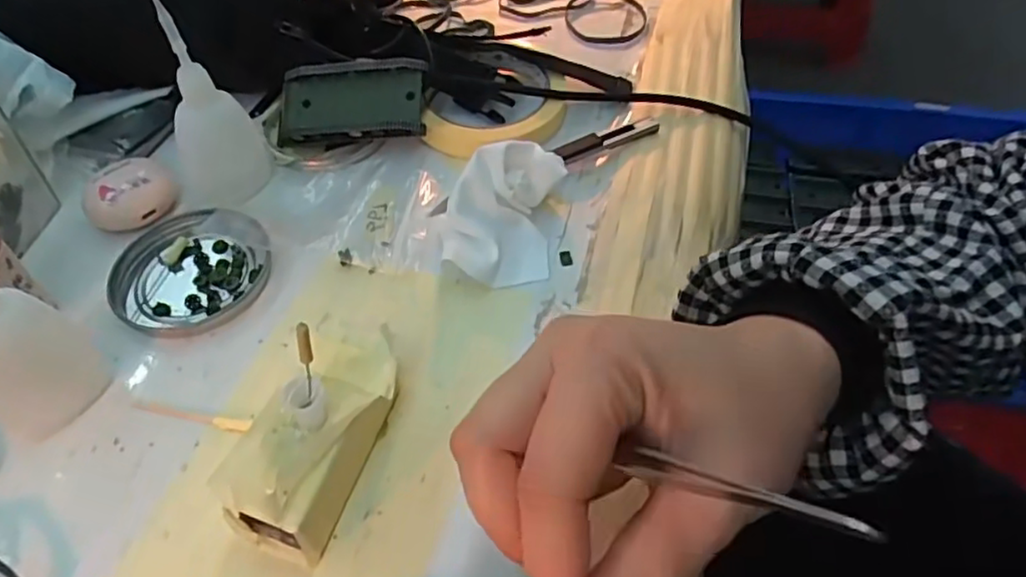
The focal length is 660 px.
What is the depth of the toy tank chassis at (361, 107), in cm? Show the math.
Edges: (280, 108), (424, 97)
Physical span ≈ 8.6 cm
Span in pixels = √((424 - 280)² + (108 - 97)²) = 144 px
Distance from the camera = focal length × physical span / span in pixels = 660 × 8.6 / 144 = 39.4 cm
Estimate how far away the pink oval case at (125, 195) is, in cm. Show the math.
Edges: (82, 195), (179, 195)
Physical span ≈ 5.4 cm
Span in pixels = 179 - 82 = 97 px
Distance from the camera = focal length × physical span / span in pixels = 660 × 5.4 / 97 = 36.7 cm
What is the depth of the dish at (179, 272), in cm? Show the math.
Edges: (108, 273), (270, 273)
Physical span ≈ 8.3 cm
Span in pixels = 270 - 108 = 162 px
Distance from the camera = focal length × physical span / span in pixels = 660 × 8.3 / 162 = 33.8 cm
